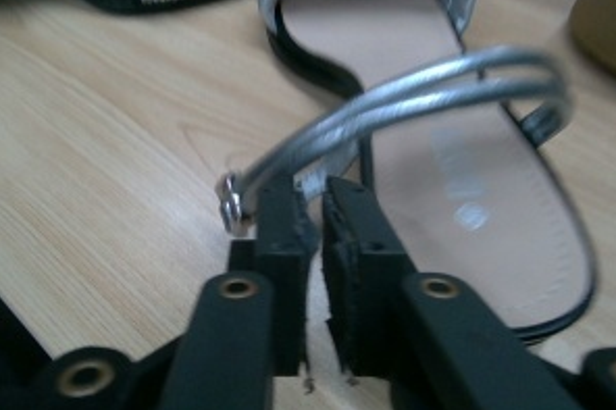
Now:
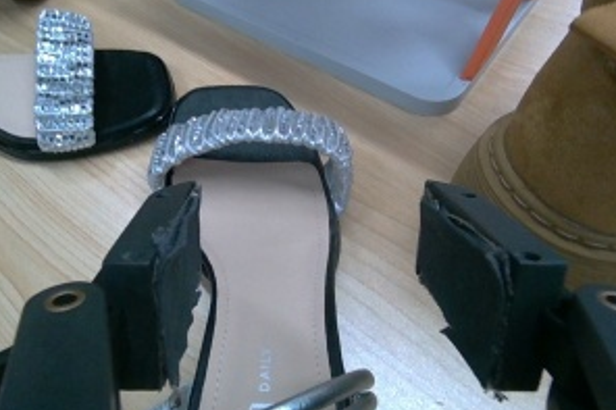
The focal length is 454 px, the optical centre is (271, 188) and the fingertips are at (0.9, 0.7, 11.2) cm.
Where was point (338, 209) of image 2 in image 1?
[460, 25]
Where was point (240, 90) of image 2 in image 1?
out of view
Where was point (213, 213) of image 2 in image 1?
[331, 32]
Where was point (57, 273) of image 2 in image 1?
[169, 101]
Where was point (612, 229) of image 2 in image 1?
out of view
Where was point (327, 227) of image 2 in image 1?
[453, 36]
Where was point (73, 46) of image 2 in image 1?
out of view
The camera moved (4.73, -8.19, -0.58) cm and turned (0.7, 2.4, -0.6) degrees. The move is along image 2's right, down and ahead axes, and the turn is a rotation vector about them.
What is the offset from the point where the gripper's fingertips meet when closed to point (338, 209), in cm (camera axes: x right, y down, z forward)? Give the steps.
Match in image 1: (460, 25)
Lens distortion: small
Corrected for the turn = (460, 25) rotated by (-0.7, -2.4, 0.6) degrees = (439, 36)
Parallax in y = 36 − 209 = -173 px
Pixels from centre = 36 − 188 = -152 px
Depth = (focal length × move down − pixels from centre × move ahead) / parallax = (454 × (-8.19) − (-152) × (-0.58)) / (-173) = (-3718.26 − 88.16) / (-173) = -3806.42 / (-173) = 22.0 cm
Right of the camera = (x − centre x) × depth / focal length = (338 − 271) × 22.0 / 454 = 3.2 cm
Down from the camera = (y − centre y) × depth / focal length = (209 − 188) × 22.0 / 454 = 1.0 cm
Offset = (right, down, depth) − fingertips = (3.2, 1.0, 22.0) − (0.9, 0.7, 11.2) = (2.3, 0.3, 10.8) cm
Between the fingers? no
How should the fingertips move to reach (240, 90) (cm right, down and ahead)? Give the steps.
Match in image 1: out of view, so can't triangulate
Depth by eye ≈ 26.1 cm
Right of the camera = (x − centre x) × depth / focal length = (240 − 271) × 26.1 / 454 = -1.8 cm
Down from the camera = (y − centre y) × depth / focal length = (90 − 188) × 26.1 / 454 = -5.6 cm
Offset = (right, down, depth) − fingertips = (-1.8, -5.6, 26.1) − (0.9, 0.7, 11.2) = (-2.7, -6.3, 14.9) cm
Between the fingers? no
